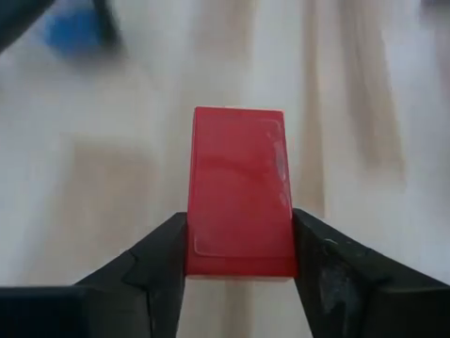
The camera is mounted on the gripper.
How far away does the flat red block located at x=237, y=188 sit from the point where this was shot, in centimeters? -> 10.0 cm
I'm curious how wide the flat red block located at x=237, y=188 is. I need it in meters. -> 0.033 m
